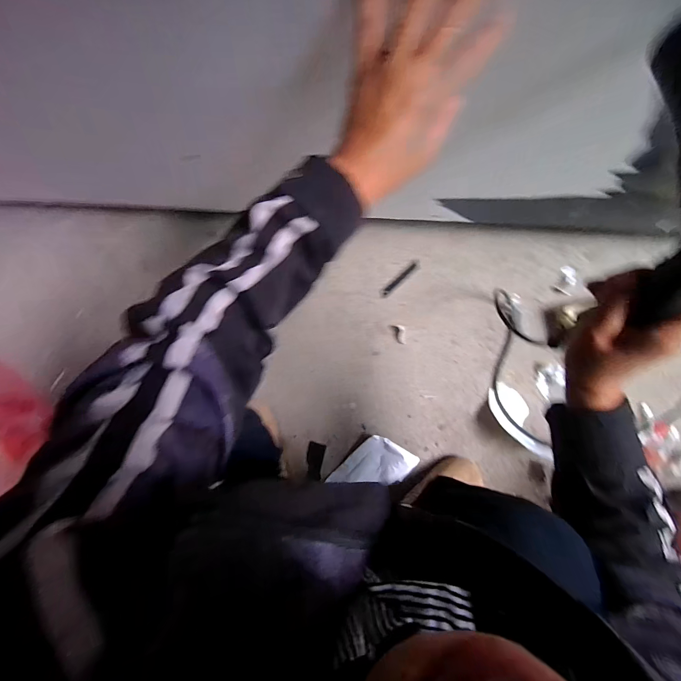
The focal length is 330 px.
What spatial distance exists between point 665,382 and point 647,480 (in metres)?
0.38

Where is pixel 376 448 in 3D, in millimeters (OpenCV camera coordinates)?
(71, 212, 645)

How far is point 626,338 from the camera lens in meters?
0.28

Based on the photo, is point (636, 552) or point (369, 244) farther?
point (369, 244)

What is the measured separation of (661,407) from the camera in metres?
0.59

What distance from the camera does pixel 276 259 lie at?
10.31 inches

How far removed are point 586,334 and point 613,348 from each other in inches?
0.90

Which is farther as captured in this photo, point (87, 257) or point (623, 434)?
point (87, 257)

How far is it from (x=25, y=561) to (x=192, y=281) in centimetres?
19.3

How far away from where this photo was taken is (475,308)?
0.66 metres

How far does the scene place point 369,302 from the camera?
0.67 m

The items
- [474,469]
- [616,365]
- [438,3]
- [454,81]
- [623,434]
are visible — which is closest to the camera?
[438,3]

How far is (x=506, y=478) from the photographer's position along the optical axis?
2.006 feet

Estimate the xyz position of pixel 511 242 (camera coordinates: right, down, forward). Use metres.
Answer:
(0.339, -0.194, 0.651)

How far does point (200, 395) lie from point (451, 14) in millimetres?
319

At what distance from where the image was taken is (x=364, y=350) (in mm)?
668

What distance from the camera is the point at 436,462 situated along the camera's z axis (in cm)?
63.6

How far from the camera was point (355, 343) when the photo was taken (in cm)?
67.0

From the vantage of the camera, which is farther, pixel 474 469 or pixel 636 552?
pixel 474 469

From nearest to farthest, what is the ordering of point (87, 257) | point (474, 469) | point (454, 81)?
point (454, 81), point (474, 469), point (87, 257)

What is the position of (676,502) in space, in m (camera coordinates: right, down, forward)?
(0.554, 0.267, 0.545)

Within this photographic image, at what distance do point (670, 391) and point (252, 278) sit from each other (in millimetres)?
731

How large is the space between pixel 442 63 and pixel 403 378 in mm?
504
